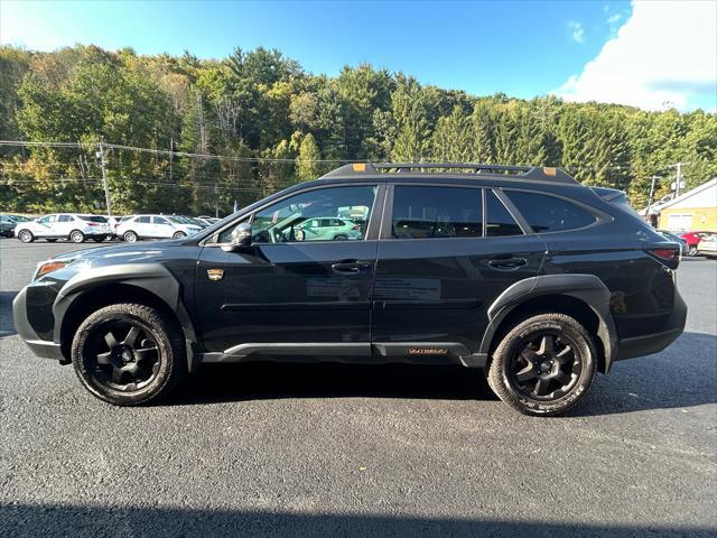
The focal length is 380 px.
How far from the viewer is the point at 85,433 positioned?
261 cm

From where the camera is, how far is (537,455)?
2484mm

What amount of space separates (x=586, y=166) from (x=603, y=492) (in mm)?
73287

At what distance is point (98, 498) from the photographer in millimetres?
2031

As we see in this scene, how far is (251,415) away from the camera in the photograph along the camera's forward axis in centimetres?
287

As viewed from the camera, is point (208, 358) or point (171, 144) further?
point (171, 144)

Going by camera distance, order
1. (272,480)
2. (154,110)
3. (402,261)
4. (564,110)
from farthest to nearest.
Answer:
(564,110)
(154,110)
(402,261)
(272,480)

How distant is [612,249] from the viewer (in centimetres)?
285

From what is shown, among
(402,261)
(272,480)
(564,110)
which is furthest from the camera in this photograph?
(564,110)

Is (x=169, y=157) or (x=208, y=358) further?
(x=169, y=157)

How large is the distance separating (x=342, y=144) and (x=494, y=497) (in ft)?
230

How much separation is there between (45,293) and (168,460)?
170 cm

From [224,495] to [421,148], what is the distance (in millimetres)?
70279

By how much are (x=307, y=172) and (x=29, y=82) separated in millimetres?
32686

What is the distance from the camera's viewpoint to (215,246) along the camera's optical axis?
2900mm

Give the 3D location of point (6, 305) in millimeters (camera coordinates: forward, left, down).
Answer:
(5957, 5534, 572)

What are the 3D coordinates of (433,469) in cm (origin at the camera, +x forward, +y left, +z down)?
(232, -46, 122)

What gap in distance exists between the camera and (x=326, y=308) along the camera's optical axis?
2842 mm

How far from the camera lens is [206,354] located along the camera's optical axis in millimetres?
2932

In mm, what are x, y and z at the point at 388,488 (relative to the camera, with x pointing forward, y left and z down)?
(2150, -168, 1242)

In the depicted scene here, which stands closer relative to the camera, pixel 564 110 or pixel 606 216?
pixel 606 216

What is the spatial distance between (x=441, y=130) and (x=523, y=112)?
14.9 metres

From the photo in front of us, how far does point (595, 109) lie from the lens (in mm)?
78000
